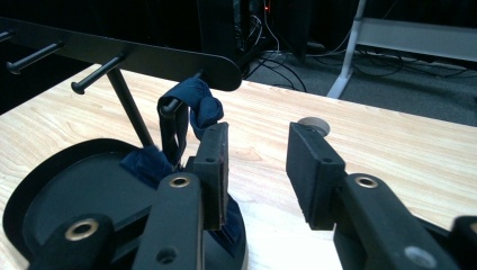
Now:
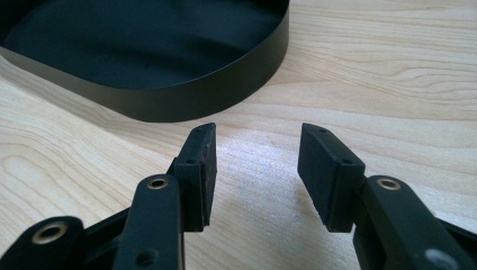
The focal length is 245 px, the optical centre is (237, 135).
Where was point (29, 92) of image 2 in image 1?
out of view
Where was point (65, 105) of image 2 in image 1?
out of view
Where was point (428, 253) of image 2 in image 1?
on the gripper
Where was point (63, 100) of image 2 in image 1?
out of view
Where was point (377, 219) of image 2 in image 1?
on the gripper
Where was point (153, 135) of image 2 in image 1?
out of view
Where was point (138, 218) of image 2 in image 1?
on the gripper
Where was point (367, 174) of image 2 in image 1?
on the gripper
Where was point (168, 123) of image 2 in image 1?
out of view
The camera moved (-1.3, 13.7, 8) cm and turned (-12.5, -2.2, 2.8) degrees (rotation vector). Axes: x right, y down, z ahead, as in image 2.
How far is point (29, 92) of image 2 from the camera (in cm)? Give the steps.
Same point in image 1: out of view, so can't triangulate
Estimated depth: about 18.8 cm
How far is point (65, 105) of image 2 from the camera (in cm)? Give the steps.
Same point in image 1: out of view, so can't triangulate
Estimated depth: about 17.3 cm
